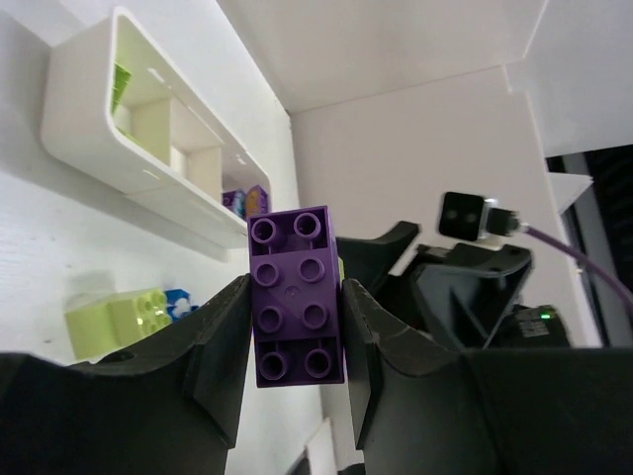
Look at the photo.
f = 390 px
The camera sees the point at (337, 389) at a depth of 84.2 centimetres.
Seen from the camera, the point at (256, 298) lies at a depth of 14.1 centimetres.
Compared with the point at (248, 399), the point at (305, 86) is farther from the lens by 39.1 centimetres.
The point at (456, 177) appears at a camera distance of 84.8 centimetres.
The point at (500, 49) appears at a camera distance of 81.9 centimetres.
